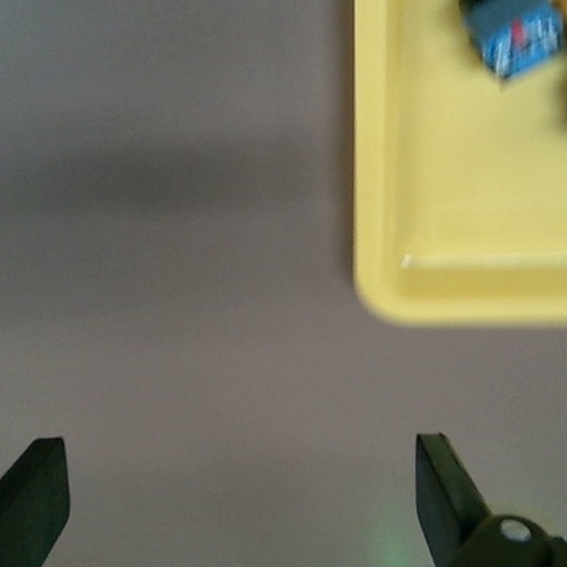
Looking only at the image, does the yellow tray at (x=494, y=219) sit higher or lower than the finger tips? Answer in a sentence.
In the image, the yellow tray at (x=494, y=219) appears higher than the finger tips.
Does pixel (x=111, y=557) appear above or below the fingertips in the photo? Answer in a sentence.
In the photo, pixel (x=111, y=557) is below the fingertips.
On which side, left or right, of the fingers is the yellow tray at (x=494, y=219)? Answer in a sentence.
To grasp the yellow tray at (x=494, y=219), the jaws have to slide right.
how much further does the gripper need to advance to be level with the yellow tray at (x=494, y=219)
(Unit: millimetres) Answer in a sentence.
The fingertips would come level with the yellow tray at (x=494, y=219) after a forward move of 184 mm.
